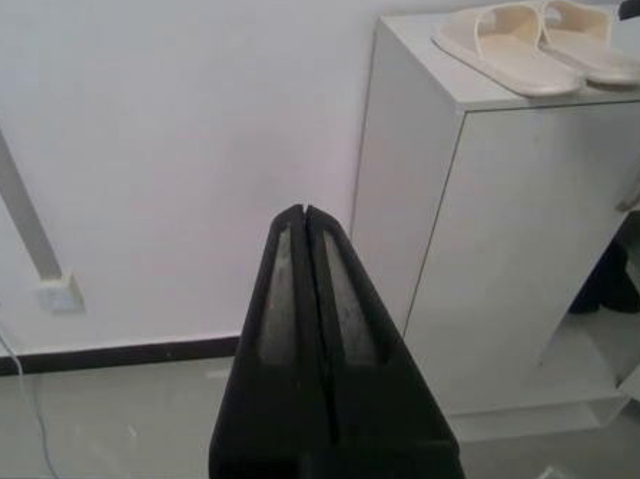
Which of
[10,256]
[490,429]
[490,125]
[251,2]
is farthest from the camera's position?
[490,429]

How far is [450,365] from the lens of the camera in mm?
693

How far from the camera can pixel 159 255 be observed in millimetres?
732

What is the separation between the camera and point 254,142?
25.42 inches

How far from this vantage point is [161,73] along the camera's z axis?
558 mm

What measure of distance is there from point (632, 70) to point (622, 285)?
1.417 feet

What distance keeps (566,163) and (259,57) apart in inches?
14.19

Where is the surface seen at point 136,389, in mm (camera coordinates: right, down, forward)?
(-353, 289, 854)

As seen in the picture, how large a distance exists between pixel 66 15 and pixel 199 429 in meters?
0.691

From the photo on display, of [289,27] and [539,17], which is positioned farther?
[289,27]

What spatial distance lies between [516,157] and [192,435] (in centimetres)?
70.1

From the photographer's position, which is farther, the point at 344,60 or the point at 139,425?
the point at 139,425

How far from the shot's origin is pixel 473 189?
0.456m

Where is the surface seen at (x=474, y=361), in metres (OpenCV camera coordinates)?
(0.219, 0.176, 0.699)

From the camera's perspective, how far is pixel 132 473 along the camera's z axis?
0.751 m

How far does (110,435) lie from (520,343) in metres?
0.697

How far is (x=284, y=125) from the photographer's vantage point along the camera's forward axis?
64.0 centimetres

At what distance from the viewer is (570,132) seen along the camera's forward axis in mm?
443

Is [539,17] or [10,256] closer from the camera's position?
[539,17]

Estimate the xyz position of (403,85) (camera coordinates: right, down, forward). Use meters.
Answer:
(0.086, -0.164, 0.509)

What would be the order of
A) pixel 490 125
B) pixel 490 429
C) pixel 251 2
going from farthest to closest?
pixel 490 429 > pixel 251 2 > pixel 490 125

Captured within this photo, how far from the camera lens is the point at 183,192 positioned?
66.8 centimetres

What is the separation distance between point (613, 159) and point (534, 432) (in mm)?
647
